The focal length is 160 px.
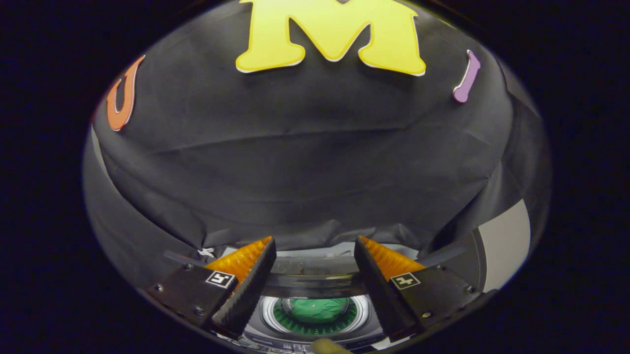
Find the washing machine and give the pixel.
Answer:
[315,334]

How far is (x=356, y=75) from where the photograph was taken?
0.233 m

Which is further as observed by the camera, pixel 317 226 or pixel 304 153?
pixel 317 226

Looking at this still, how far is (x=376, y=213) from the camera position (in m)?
0.722

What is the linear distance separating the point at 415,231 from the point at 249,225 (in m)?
0.955

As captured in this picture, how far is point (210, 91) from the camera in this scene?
0.208 m

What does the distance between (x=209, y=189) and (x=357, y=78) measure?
557mm

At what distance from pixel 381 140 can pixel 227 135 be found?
374 mm

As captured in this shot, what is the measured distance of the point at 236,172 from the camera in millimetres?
402

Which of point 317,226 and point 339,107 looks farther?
point 317,226

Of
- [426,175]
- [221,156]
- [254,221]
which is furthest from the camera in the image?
[254,221]

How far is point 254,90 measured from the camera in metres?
0.235

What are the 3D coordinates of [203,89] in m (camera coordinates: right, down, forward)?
(-0.234, -0.205, 0.199)

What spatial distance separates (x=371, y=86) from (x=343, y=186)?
0.362 metres

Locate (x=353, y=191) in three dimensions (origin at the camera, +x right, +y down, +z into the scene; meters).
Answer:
(0.119, 0.053, 0.550)

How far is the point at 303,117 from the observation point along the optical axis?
302mm

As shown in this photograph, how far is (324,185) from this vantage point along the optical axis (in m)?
0.500

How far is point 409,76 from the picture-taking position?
226 mm
